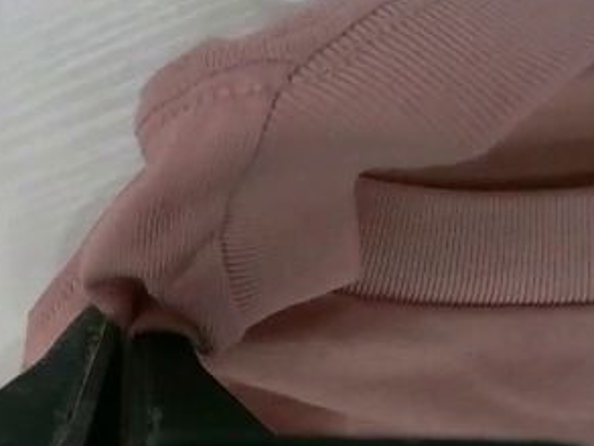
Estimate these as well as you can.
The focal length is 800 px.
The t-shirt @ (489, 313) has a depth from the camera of 14.5 cm.
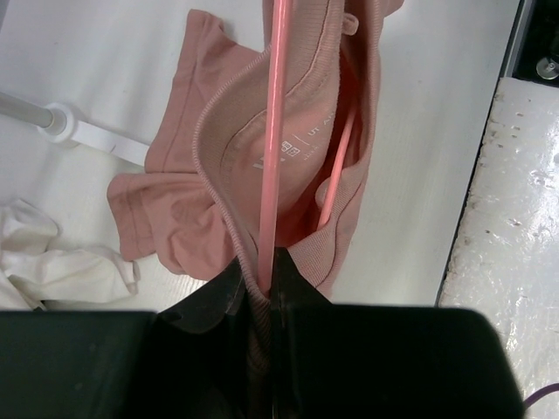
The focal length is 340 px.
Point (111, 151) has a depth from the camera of 45.9 cm.
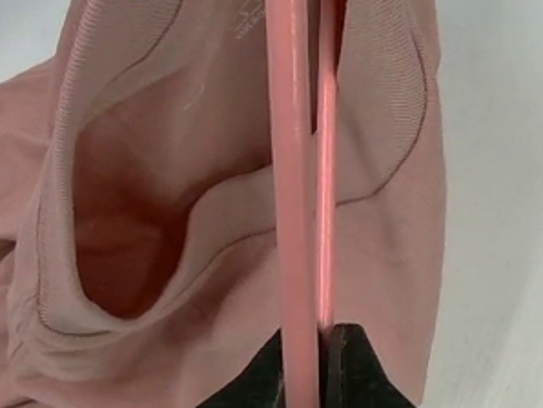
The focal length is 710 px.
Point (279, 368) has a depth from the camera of 11.4 cm.
